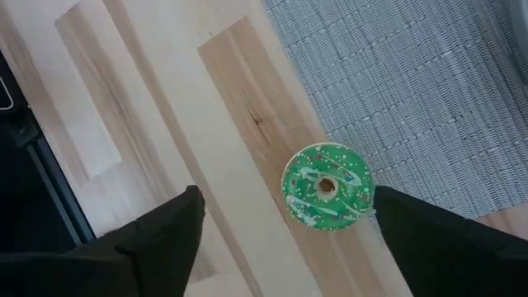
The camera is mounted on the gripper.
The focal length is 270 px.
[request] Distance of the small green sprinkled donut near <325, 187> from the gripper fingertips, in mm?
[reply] 41 millimetres
